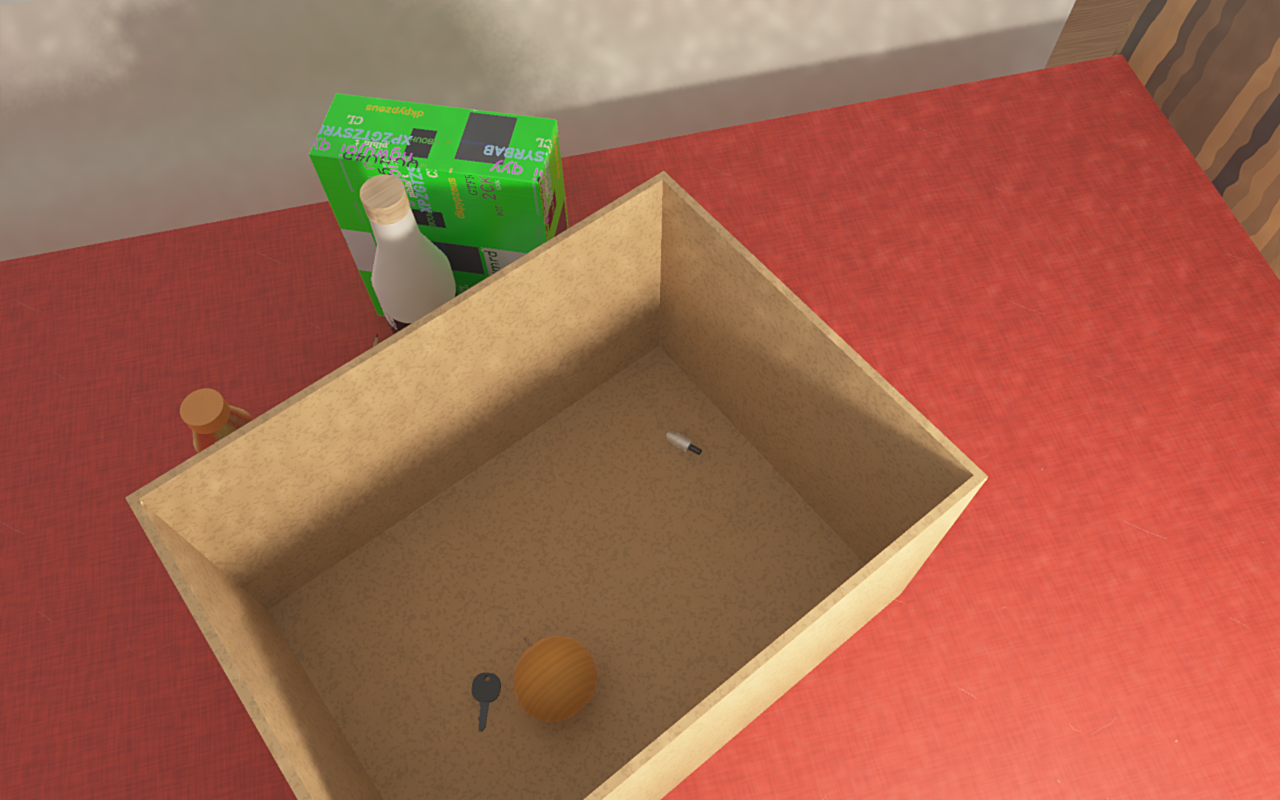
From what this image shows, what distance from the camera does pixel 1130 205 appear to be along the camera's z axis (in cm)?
94.0

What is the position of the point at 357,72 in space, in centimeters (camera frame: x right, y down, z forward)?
(-28.7, -33.3, 97.7)

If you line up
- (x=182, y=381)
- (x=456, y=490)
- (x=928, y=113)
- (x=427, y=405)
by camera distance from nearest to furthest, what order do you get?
(x=427, y=405), (x=456, y=490), (x=182, y=381), (x=928, y=113)

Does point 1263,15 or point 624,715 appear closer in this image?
point 624,715

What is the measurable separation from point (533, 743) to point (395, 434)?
0.244 metres

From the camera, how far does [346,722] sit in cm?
70.3

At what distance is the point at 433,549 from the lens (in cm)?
76.8

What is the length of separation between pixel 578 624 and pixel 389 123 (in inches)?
15.86

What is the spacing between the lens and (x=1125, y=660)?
0.726 metres

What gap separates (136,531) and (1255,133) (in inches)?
41.09

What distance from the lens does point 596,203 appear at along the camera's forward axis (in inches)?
37.20

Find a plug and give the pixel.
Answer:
(682, 442)

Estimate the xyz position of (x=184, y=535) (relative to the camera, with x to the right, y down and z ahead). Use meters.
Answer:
(-0.288, 0.086, 0.608)

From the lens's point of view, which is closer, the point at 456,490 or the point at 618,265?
the point at 618,265

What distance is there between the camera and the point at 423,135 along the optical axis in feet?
2.320

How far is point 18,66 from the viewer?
883 mm

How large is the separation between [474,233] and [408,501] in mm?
218

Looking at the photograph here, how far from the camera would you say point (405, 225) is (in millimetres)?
670
